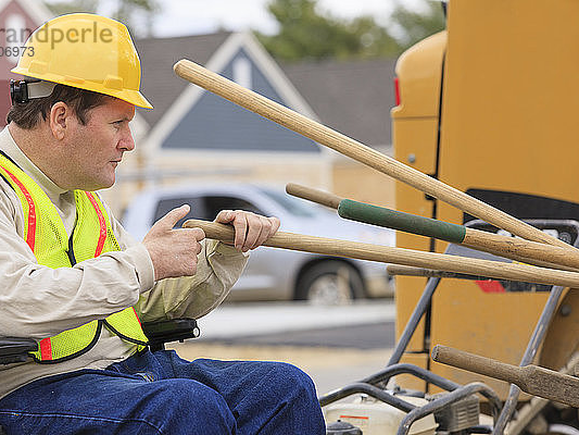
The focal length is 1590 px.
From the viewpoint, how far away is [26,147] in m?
4.37

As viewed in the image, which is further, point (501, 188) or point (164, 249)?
point (501, 188)

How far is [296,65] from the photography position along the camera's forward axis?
2278 inches

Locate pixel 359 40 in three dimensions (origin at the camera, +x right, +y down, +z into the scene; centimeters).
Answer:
(343, -872, 7850)

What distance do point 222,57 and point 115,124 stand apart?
39.8 m

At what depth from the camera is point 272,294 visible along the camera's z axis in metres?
21.2

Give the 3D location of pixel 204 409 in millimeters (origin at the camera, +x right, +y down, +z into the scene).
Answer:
(-209, 472, 3912)

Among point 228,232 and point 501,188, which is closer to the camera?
point 228,232

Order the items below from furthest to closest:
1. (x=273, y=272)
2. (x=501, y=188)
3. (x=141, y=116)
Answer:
(x=141, y=116)
(x=273, y=272)
(x=501, y=188)

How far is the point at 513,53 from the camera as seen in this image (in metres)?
6.09

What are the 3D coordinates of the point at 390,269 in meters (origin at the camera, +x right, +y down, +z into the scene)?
(0.36, 0.18, 5.63)

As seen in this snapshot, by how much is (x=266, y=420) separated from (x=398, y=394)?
1.42 m

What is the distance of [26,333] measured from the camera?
3797 mm

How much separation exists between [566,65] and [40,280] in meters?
2.84

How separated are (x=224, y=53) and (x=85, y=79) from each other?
3991cm

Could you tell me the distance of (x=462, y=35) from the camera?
6.21 meters

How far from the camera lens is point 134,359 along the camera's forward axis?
4630mm

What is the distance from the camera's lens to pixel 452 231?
4.33 m

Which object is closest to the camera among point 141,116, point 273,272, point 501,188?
point 501,188

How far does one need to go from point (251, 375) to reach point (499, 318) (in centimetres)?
207

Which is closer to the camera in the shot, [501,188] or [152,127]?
[501,188]

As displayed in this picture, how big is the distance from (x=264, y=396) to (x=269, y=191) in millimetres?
17519

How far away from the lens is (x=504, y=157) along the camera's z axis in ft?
20.4
